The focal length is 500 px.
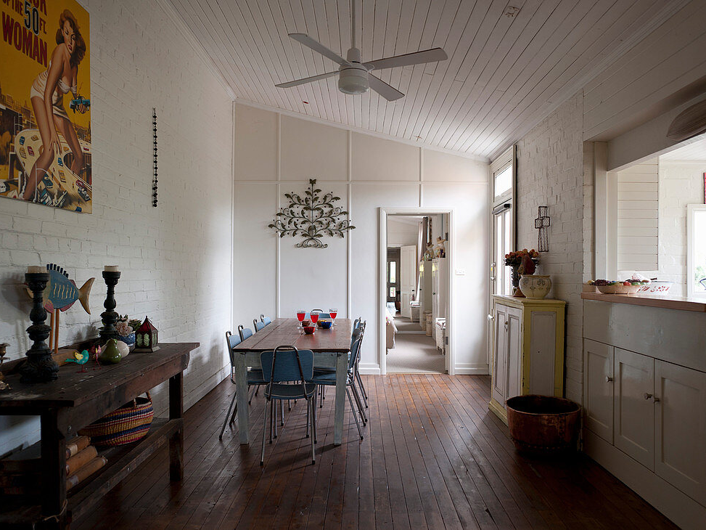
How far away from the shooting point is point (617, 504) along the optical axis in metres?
3.01

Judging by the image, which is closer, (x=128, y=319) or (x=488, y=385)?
(x=128, y=319)

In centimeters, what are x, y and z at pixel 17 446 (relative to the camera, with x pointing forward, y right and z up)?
(249, -166, -90)

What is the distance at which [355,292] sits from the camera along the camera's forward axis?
22.8 ft

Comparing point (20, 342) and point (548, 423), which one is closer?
point (20, 342)

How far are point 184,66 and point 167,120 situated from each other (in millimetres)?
751

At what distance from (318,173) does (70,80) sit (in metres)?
4.13

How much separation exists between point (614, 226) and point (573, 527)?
7.51 feet

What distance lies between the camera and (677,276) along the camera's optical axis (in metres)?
4.82

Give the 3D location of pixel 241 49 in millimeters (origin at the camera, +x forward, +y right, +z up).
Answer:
(5126, -1134, 2199)

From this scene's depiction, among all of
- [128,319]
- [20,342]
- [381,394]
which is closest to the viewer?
[20,342]

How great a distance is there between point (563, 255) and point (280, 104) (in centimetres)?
415

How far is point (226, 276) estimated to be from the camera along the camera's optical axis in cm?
663

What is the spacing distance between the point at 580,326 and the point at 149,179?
3731 millimetres

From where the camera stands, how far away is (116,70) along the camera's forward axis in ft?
11.9

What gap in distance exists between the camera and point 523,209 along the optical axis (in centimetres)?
551

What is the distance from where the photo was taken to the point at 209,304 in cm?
588

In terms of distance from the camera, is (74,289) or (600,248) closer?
(74,289)

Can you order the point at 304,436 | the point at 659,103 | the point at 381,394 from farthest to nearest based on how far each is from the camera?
the point at 381,394 > the point at 304,436 > the point at 659,103

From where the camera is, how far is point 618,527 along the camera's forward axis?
8.95 ft

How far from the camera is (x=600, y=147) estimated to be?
3938 mm

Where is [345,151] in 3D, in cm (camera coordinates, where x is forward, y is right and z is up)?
(694, -11, 157)

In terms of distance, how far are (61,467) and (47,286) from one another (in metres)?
0.93
